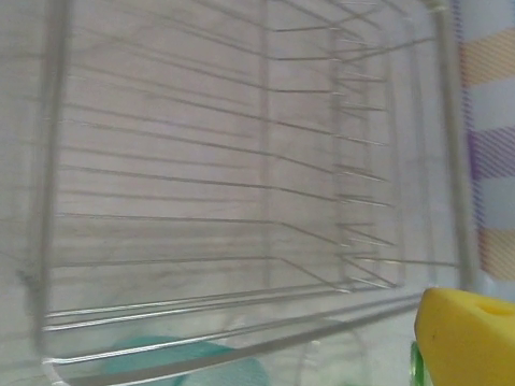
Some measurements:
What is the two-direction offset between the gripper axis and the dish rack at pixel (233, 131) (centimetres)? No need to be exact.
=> Move 3 cm right and 8 cm down.
